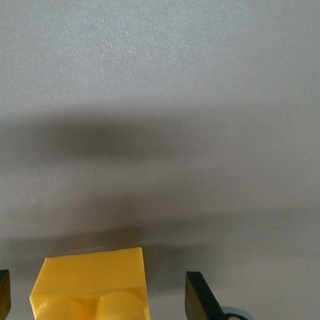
The distance from the fingertips to the yellow block located at column 92, row 299 is 0.012 metres.
